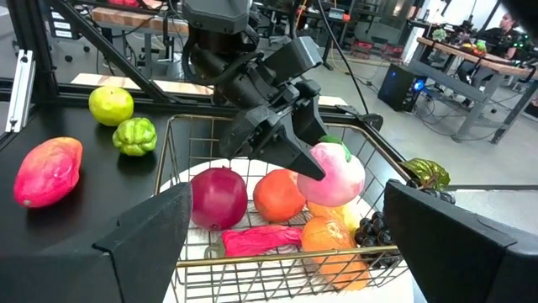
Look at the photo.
Q1. Check the distance from my fingertips to the chili. In centimeters, please.
A1. 24.2

Q2. The red apple: how do the jaws need to move on all three axes to get there, in centimeters? Use signs: + is right and up and forward.
A2. -7.0, -11.1, +18.9

